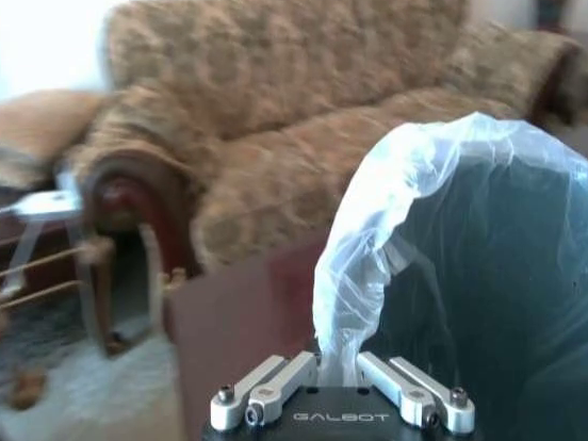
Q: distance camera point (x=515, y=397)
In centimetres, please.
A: 29.7 centimetres
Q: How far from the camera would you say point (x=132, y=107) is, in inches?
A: 49.9 inches
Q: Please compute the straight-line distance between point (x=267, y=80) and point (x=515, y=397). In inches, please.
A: 65.2 inches
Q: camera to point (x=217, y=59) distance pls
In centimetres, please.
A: 168.0 centimetres
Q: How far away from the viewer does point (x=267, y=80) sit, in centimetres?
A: 178.1 centimetres
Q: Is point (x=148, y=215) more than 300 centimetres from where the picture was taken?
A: nope
